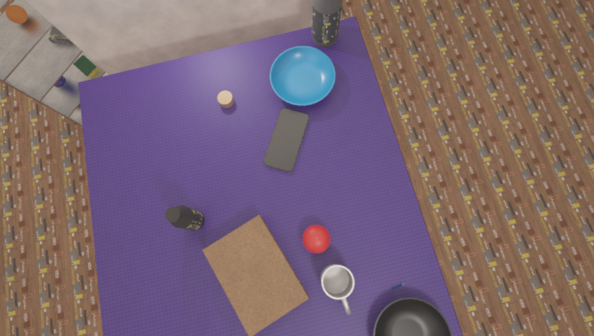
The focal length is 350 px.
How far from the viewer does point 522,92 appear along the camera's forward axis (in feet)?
6.11

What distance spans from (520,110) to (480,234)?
71.4cm

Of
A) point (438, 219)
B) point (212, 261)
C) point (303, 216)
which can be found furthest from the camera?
point (438, 219)

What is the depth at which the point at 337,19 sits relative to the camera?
825mm

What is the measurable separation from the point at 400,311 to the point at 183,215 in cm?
50.3

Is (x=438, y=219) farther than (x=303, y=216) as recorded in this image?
Yes

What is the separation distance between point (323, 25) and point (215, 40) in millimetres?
425

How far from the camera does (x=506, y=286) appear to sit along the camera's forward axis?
163.0 centimetres

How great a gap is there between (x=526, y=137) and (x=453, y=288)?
87.7 centimetres

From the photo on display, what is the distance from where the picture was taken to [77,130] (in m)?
1.90

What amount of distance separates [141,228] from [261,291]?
32.8cm

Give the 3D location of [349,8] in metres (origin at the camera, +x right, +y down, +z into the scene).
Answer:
(0.306, -0.935, 2.024)

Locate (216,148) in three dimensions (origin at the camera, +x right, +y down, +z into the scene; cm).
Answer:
(-19.9, -4.9, 85.5)

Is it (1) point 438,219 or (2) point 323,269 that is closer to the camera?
(2) point 323,269

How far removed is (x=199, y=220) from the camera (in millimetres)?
771

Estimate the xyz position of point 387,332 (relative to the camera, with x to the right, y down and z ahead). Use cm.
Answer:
(19.2, 35.2, 73.7)

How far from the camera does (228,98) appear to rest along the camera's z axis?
864mm

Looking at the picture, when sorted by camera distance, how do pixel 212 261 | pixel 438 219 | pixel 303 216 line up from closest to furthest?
1. pixel 212 261
2. pixel 303 216
3. pixel 438 219

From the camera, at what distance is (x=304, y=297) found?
719 millimetres

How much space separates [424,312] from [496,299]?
3.767ft

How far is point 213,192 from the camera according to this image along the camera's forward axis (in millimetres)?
828

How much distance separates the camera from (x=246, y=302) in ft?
2.36
